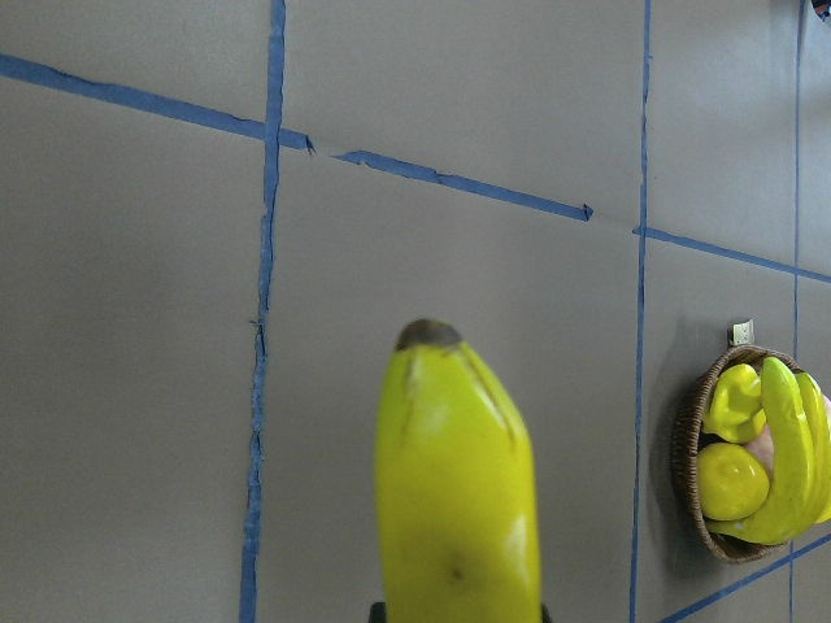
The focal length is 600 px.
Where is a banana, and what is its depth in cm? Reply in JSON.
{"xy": [455, 461], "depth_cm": 11.5}
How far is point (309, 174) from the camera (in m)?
0.365
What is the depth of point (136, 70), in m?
0.303
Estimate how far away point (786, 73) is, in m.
0.831
